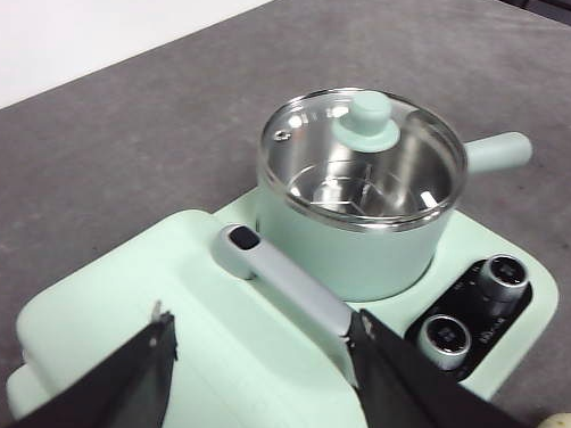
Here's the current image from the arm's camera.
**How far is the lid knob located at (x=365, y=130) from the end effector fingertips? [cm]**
27.2cm

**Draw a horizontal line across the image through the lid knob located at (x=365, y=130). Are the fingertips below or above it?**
below

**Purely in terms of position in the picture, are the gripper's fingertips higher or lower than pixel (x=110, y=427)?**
higher

